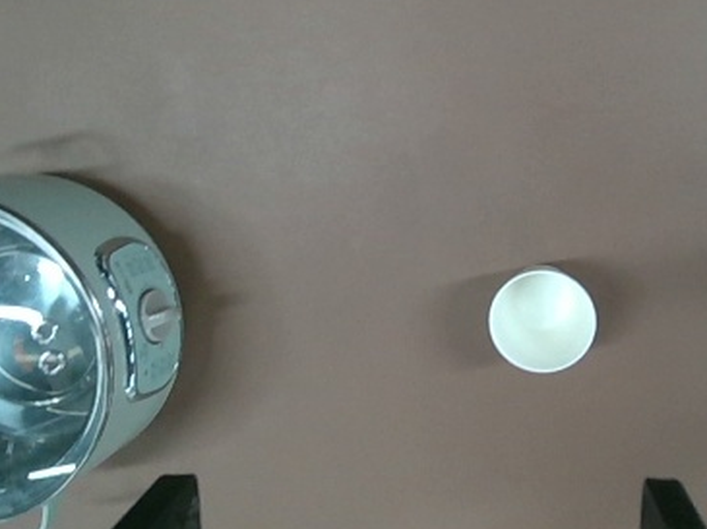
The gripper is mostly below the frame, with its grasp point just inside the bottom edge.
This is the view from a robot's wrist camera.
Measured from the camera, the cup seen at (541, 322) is 54.9cm away.
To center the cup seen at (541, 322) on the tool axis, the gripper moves 6.4cm to the right and 3.5cm down.
